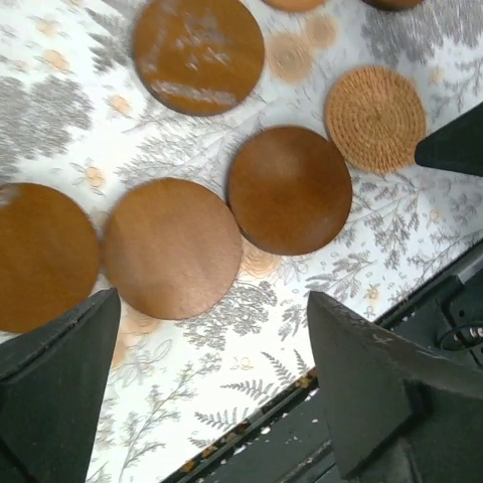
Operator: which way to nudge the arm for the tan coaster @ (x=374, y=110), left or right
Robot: right
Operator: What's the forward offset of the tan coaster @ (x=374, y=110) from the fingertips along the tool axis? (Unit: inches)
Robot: 10.2 in
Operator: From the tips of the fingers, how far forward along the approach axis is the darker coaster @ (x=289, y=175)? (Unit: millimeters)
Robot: 193 mm
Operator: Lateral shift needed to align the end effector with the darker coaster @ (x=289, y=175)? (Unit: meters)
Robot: right 0.060 m
